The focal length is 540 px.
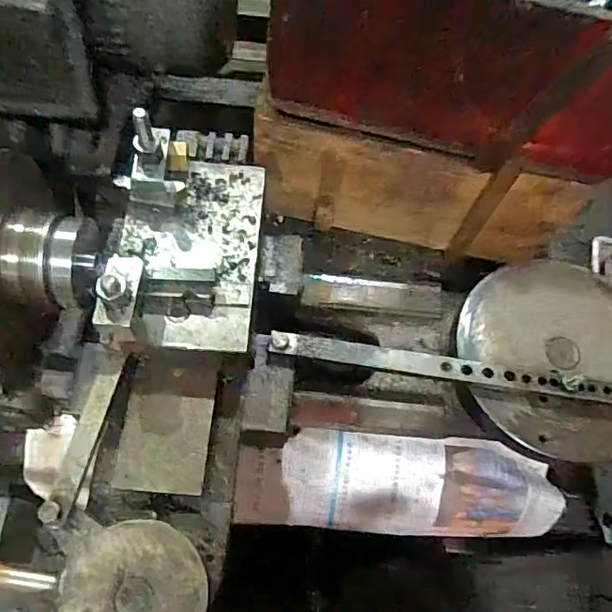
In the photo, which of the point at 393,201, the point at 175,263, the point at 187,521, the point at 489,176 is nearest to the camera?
the point at 187,521

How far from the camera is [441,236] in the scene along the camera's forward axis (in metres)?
0.660

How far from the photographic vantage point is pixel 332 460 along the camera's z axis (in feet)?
1.741

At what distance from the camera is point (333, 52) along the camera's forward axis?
498 millimetres

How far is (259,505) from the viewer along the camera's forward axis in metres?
0.530

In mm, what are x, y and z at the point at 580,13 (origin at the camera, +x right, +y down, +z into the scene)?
(198, -209, 417)

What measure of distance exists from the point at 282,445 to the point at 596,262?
44.8 cm

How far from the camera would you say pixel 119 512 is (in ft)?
1.287

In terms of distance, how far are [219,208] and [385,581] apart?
2.188ft

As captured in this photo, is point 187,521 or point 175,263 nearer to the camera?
point 187,521

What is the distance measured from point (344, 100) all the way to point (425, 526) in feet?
1.415

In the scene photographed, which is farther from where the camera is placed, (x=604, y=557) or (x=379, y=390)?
(x=604, y=557)

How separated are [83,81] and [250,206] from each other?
0.231 meters

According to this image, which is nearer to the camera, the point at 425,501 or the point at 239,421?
the point at 239,421

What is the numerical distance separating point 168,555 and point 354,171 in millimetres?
426

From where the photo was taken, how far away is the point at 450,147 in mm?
553

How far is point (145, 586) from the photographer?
349 mm

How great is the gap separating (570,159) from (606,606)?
3.254 feet

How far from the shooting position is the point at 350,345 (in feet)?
1.523

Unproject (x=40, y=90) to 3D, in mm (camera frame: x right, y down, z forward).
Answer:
(-265, -212, 543)

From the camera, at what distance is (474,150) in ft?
1.789

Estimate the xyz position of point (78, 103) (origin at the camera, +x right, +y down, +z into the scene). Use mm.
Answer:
(-231, -201, 551)

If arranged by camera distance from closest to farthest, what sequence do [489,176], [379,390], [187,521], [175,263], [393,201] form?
[187,521], [175,263], [379,390], [489,176], [393,201]
